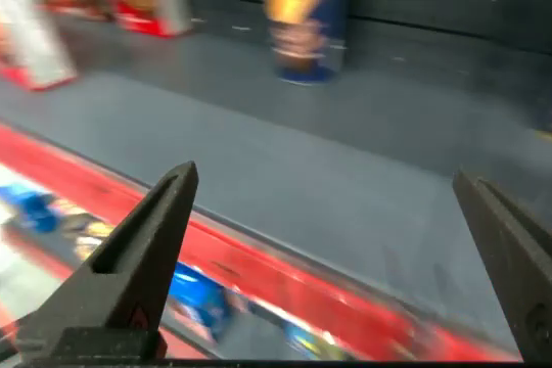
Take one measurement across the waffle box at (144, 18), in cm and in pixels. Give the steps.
True span ≈ 11.6 cm
Edges: (117, 18), (190, 18)
Span in pixels = 190 - 117 = 73 px
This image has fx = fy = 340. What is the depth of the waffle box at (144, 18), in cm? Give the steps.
Distance from the camera = focal length · true span / span in pixels = 340 · 11.6 / 73 = 54.0 cm
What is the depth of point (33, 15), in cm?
37.5
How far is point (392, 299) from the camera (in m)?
0.235
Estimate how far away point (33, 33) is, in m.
0.381
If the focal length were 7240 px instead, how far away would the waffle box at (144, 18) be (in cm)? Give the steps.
Distance from the camera = focal length · true span / span in pixels = 7240 · 11.6 / 73 = 1150.5 cm
